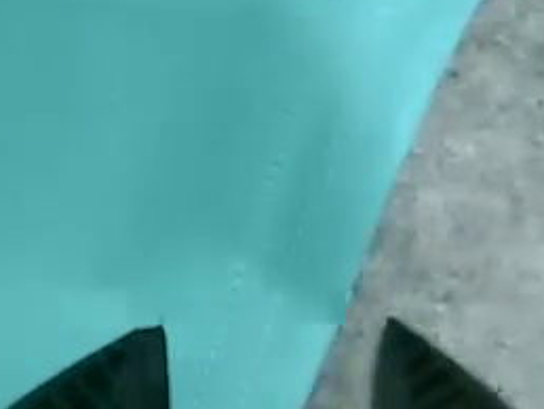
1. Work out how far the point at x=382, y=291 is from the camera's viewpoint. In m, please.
0.143 m
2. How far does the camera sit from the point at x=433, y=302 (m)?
0.143 m
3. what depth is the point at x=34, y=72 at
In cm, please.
12.9 cm
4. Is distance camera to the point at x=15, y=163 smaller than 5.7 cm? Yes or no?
no
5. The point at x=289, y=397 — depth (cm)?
14.9 cm
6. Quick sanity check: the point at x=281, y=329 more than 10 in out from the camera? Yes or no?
no
